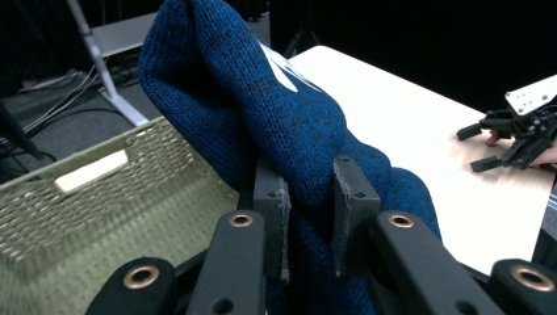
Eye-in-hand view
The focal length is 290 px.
1. does the basket at pixel x=80, y=217 sit closer to the lens than the sweater at pixel x=276, y=125 does
(yes/no)
no
2. does the point at x=507, y=68 sit closer to the lens than the point at x=410, y=64 does
(yes/no)
yes
3. does the point at x=393, y=93 sit closer to the lens than the point at x=51, y=190 does
(yes/no)
no
